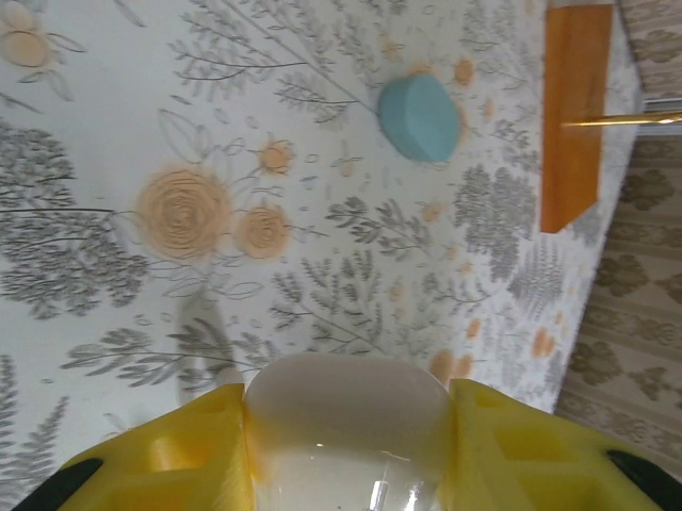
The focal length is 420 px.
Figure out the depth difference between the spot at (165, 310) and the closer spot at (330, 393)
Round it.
11cm

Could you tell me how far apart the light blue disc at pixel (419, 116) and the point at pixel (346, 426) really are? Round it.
20cm

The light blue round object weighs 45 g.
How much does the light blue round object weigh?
The light blue round object weighs 45 g.

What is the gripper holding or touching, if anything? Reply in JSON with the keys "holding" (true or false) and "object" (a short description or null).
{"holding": true, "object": "smooth, glossy white rounded object"}

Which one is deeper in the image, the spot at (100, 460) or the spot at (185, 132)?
the spot at (185, 132)

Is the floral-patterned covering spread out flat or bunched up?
Spread out flat

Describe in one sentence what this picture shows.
A gripper with yellow fingers holds a smooth white object above a floral-patterned surface, with a light blue round object and an orange-brown piece with a gold-coloured rod further away.

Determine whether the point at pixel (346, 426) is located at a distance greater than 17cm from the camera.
no

